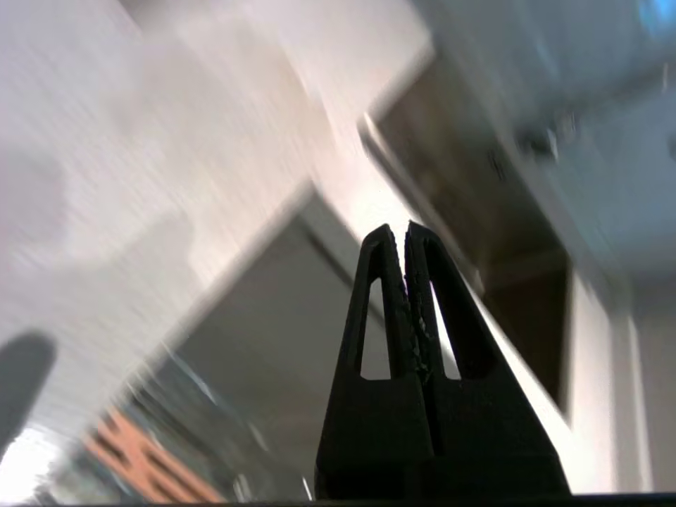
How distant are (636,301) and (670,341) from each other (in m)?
0.131

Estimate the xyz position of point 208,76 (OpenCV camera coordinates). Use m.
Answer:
(-0.099, -0.137, 0.362)

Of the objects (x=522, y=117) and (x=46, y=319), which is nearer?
(x=46, y=319)

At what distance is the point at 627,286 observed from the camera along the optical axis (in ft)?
3.078

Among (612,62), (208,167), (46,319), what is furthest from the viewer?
(612,62)

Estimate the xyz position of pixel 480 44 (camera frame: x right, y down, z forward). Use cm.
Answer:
(26.1, -38.2, 82.7)

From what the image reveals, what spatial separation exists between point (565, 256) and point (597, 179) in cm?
17.7

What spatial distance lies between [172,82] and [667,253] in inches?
39.55

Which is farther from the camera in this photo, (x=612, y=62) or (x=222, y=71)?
(x=612, y=62)

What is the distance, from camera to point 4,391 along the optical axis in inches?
8.82

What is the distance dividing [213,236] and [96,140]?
8.9 cm

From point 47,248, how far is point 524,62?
82.6 centimetres

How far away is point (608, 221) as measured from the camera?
93.8cm

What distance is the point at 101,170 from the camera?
0.281 metres

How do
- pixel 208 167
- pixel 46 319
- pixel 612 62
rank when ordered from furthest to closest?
pixel 612 62, pixel 208 167, pixel 46 319

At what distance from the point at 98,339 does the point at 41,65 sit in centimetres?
16.4

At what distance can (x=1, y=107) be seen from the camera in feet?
0.843

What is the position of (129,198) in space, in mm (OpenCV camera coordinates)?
(-126, -33, 286)

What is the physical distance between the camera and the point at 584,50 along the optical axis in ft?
2.524

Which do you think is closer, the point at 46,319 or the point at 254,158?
the point at 46,319

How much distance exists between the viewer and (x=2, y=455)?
0.711 ft

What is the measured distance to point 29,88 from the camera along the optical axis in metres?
0.269

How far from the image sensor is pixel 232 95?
1.220ft
